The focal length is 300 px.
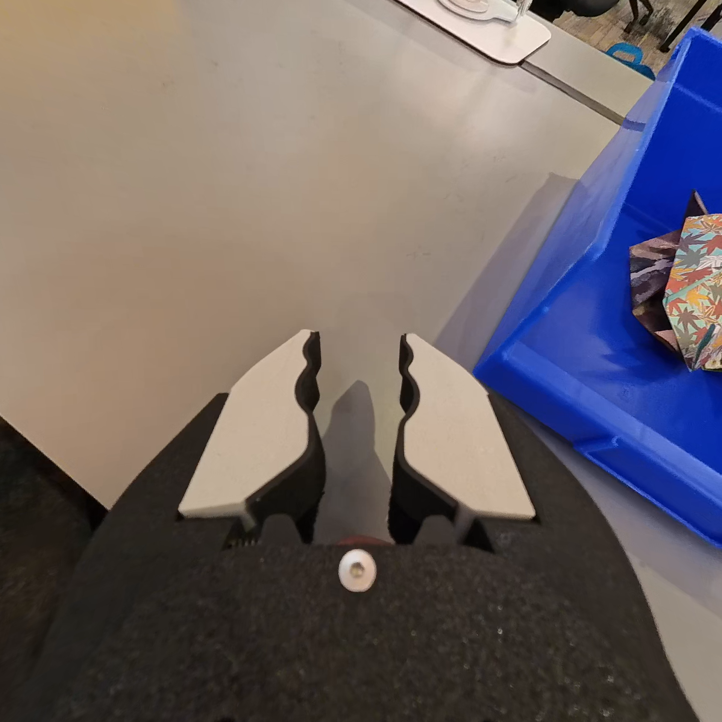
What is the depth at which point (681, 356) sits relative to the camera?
0.665 feet

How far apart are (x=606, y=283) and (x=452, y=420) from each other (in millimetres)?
248

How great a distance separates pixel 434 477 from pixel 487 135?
14.09 inches

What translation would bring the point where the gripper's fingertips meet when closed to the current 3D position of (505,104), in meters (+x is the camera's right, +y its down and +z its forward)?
(0.159, -0.269, 0.188)

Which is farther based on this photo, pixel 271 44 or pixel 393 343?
pixel 271 44

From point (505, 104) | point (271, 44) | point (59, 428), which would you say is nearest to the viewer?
point (59, 428)

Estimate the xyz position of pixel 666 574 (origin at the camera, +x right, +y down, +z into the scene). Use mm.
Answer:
(164, 114, 162)

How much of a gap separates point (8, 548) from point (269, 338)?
170 mm

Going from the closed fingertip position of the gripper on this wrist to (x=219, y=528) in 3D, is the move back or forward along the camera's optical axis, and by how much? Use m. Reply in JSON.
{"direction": "back", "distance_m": 0.085}

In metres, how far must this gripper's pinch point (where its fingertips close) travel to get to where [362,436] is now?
0.055

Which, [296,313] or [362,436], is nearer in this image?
[362,436]

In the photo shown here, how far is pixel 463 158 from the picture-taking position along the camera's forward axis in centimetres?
27.9

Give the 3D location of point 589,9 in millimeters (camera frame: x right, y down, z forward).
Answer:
(789, -1213, 1046)

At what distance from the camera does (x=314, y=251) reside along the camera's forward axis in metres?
0.206

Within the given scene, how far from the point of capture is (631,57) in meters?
1.524

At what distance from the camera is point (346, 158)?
0.249 metres

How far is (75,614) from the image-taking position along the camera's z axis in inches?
1.85

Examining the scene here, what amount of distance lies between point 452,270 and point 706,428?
0.199 m

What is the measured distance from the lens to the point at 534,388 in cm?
14.1

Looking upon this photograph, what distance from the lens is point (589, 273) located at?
24.4 cm

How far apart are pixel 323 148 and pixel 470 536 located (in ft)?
0.934

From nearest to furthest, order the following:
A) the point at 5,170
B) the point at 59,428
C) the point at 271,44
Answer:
the point at 59,428
the point at 5,170
the point at 271,44

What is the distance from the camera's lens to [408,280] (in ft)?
0.692

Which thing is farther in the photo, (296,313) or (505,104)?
(505,104)

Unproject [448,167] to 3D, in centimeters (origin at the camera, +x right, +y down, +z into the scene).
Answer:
(7.8, -17.2, 26.9)

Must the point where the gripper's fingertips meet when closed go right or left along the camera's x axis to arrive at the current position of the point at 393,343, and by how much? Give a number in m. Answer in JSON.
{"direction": "right", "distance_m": 0.021}

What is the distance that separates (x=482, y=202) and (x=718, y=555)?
0.280 metres
